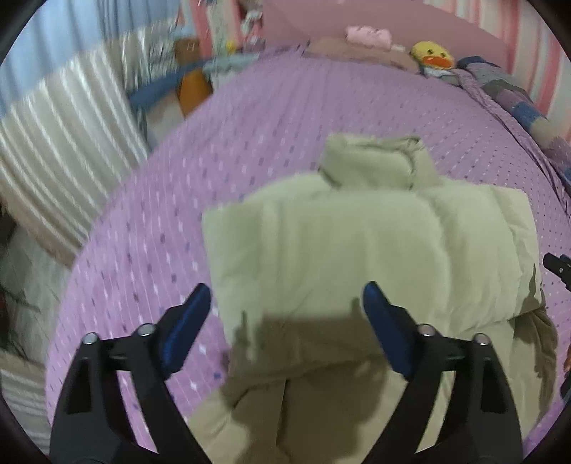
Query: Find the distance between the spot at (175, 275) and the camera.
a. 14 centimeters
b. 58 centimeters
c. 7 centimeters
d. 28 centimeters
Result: d. 28 centimeters
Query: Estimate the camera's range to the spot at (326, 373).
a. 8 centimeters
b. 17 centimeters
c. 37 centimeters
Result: b. 17 centimeters
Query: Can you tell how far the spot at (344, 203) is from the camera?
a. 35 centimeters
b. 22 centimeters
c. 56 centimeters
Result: b. 22 centimeters
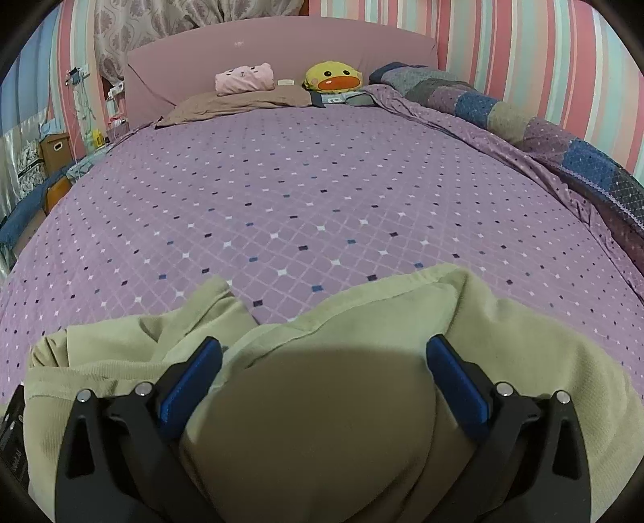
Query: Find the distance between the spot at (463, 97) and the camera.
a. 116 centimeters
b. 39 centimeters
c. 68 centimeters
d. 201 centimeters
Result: c. 68 centimeters
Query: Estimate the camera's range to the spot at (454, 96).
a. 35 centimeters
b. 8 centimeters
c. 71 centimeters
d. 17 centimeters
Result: c. 71 centimeters
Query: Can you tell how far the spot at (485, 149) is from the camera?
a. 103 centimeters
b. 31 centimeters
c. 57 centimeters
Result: c. 57 centimeters
